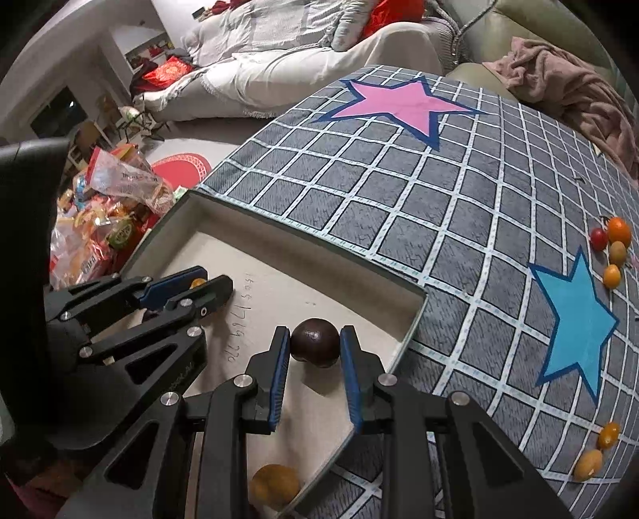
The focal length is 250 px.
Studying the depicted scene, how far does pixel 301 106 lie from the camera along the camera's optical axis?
28.2cm

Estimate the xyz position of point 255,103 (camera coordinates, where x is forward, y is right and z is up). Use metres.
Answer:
(1.007, -0.294, 0.862)

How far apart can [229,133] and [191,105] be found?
42.0 cm

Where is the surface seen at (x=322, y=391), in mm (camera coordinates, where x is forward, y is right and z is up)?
(125, 5, -65)

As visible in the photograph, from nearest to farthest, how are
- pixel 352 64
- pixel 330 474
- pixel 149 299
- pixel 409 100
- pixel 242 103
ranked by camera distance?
pixel 330 474
pixel 149 299
pixel 409 100
pixel 352 64
pixel 242 103

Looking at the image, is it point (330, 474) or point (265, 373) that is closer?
point (265, 373)

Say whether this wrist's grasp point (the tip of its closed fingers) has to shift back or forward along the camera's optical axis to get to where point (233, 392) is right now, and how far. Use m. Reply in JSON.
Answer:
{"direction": "back", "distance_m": 0.060}

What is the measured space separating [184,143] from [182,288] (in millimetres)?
2066

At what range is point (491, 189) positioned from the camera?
0.542ft

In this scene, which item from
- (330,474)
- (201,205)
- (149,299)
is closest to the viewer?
(330,474)

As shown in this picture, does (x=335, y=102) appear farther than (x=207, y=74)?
No

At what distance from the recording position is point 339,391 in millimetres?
123

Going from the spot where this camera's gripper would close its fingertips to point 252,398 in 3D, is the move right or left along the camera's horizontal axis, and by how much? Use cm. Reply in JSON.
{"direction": "left", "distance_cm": 2.1}

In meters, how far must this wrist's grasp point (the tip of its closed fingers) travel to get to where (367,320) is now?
0.033

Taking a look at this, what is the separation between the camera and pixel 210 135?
1.496 metres

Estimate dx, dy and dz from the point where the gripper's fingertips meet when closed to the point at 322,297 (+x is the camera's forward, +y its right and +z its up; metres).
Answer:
(0.022, 0.004, 0.021)

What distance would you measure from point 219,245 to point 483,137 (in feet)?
0.987

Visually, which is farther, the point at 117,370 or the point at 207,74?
the point at 207,74

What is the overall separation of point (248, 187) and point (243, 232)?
0.225 ft

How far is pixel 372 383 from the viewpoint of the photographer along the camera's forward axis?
75 mm

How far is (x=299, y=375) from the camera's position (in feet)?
0.432

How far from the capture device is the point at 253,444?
11.5cm

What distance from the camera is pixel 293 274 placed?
16.2 cm

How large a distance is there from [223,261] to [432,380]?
0.545ft

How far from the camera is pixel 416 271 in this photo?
149mm

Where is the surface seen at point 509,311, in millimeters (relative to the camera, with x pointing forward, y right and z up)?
(120, 127, -25)

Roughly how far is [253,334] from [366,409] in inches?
3.95
